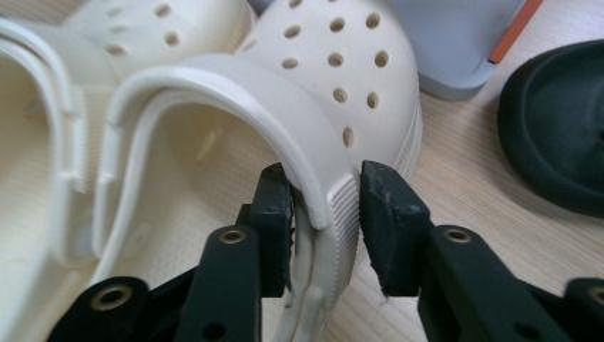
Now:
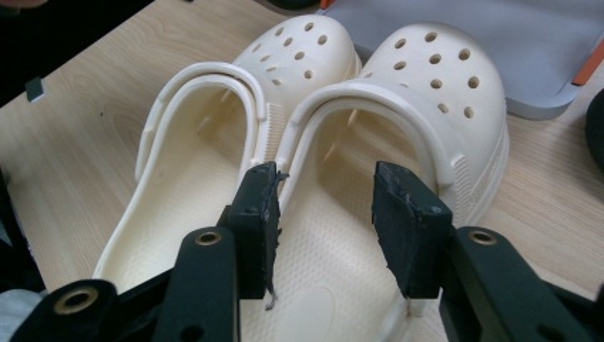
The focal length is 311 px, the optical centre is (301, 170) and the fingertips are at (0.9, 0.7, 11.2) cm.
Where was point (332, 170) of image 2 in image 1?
[211, 169]
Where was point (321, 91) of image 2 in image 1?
[137, 80]
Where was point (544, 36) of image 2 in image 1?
[464, 2]
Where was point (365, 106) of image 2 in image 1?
[211, 101]
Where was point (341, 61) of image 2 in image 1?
[222, 20]
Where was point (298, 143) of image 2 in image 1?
[129, 149]
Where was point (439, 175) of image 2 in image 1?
[311, 216]
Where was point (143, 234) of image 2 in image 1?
out of view
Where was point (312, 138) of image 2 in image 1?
[150, 142]
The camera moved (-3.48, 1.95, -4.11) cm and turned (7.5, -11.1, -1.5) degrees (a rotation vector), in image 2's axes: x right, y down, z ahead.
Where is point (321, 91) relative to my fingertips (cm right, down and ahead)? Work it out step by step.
Match in image 1: (137, 80)
Lens distortion: small
Corrected for the turn = (137, 80) rotated by (-7.5, 11.1, 1.5) degrees = (213, 125)
Shift in x = 213 - 321 = -108 px
Pixels from centre = 213 - 301 = -88 px
Depth = (focal length * move right - pixels from centre * move ahead) / shift = (311 * (-3.48) - (-88) * (-4.11)) / (-108) = (-1082.28 - 361.68) / (-108) = -1443.96 / (-108) = 13.4 cm
Right of the camera = (x - centre x) * depth / focal length = (321 - 301) * 13.4 / 311 = 0.9 cm
Down from the camera = (y - centre y) * depth / focal length = (91 - 170) * 13.4 / 311 = -3.4 cm
Offset = (right, down, depth) - fingertips = (0.9, -3.4, 13.4) - (0.9, 0.7, 11.2) = (0.0, -4.1, 2.2) cm
Between the fingers? no
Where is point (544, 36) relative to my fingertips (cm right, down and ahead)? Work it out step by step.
Match in image 1: (464, 2)
Lens distortion: small
Corrected for the turn = (464, 2) rotated by (-7.5, 11.1, 1.5) degrees = (541, 39)
Shift in x = 541 - 544 = -3 px, too small to triangulate
Estimated depth ≈ 24.6 cm
Right of the camera ≈ 19.5 cm
Down from the camera ≈ -10.8 cm
Offset = (right, down, depth) - fingertips = (19.5, -10.8, 24.6) - (0.9, 0.7, 11.2) = (18.6, -11.5, 13.4) cm
Between the fingers? no
